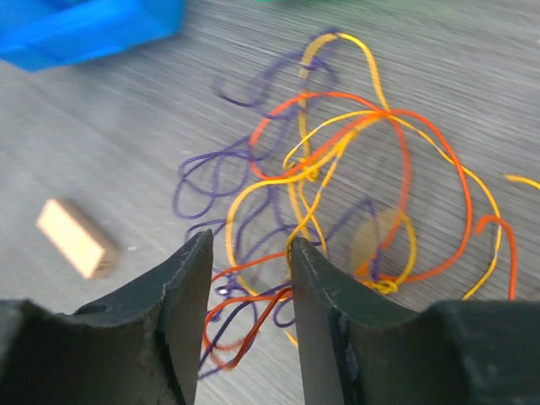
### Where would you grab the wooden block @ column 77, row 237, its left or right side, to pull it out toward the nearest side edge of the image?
left

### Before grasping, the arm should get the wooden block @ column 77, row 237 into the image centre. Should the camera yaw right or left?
left

